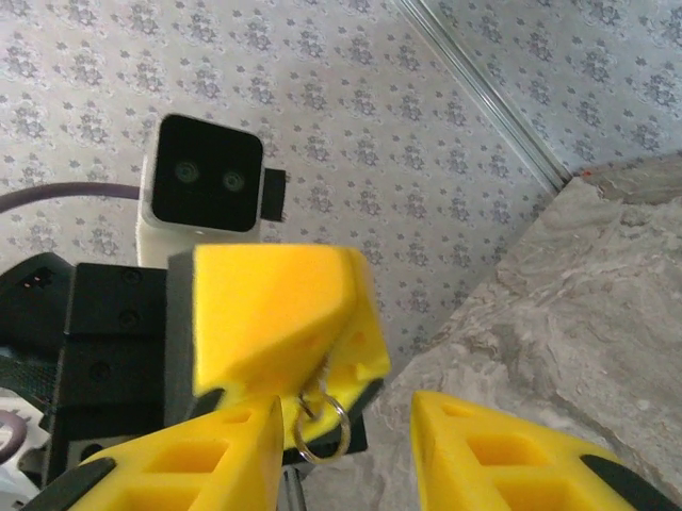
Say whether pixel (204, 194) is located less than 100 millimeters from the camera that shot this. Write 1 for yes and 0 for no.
0
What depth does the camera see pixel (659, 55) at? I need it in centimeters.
50.1 centimeters
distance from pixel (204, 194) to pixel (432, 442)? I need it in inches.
4.9 inches
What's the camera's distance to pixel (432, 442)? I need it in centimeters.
7.5 centimeters
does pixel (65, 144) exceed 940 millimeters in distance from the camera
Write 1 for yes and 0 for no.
0
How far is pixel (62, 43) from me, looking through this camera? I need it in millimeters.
567 millimeters
